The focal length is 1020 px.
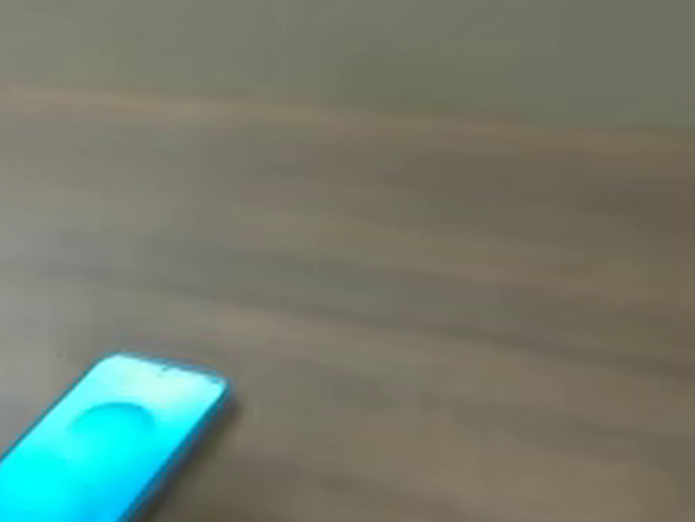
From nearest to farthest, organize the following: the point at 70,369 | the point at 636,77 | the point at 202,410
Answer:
the point at 202,410 < the point at 70,369 < the point at 636,77

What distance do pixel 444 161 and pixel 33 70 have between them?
361mm

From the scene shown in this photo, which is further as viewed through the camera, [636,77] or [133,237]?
[636,77]

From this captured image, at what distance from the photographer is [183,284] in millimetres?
531

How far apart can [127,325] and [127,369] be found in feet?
0.154

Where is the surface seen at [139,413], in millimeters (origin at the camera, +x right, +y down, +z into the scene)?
(-87, 63, 432)

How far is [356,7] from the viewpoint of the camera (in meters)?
0.660

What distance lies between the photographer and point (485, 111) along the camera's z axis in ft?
2.193

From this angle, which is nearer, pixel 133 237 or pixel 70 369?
pixel 70 369

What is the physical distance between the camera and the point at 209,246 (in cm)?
56.0

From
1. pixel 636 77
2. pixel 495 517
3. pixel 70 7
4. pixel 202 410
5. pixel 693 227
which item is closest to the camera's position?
pixel 495 517

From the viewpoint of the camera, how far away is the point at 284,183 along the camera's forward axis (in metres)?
0.615

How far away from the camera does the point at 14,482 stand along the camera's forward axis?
15.92 inches

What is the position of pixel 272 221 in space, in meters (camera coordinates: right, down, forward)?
(-0.043, -0.023, 0.578)

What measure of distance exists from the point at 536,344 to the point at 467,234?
100 mm

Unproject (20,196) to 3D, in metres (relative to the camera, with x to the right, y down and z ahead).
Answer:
(-0.204, -0.041, 0.629)

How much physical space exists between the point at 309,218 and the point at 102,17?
27.3cm

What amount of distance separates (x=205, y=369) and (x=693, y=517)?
0.211 meters

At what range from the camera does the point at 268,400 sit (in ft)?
1.468

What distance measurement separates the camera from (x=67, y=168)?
655 millimetres

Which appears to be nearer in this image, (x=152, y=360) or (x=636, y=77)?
(x=152, y=360)

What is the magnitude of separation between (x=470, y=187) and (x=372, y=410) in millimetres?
198

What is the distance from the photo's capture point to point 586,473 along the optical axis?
1.310ft
